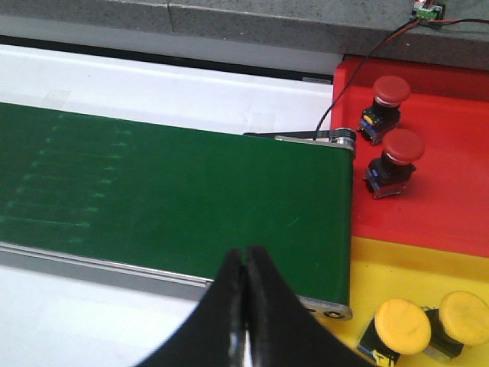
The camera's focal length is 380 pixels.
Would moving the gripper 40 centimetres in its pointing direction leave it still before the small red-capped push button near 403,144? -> No.
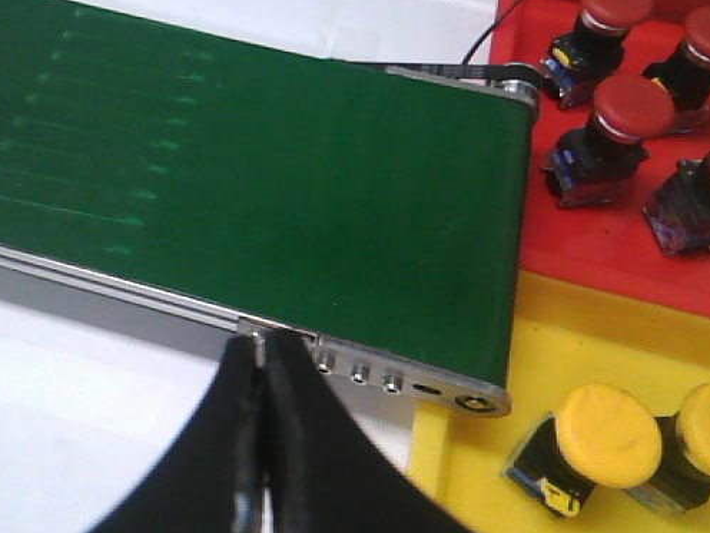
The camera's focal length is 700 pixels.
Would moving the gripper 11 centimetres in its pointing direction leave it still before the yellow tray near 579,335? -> Yes.
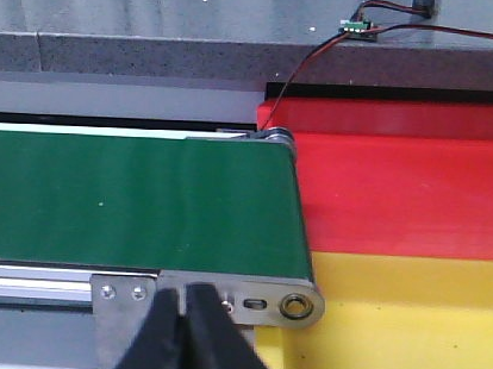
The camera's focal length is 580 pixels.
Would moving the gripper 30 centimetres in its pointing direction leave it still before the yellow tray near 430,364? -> No.
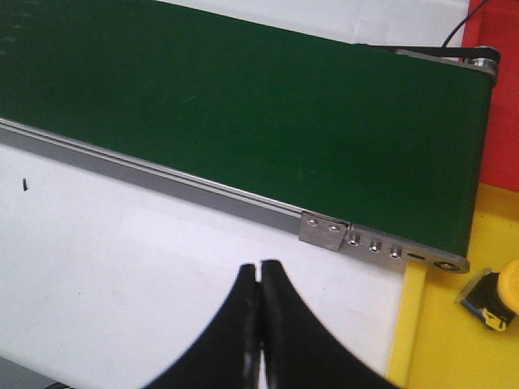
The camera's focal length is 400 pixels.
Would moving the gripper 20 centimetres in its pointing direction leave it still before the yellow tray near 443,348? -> No.
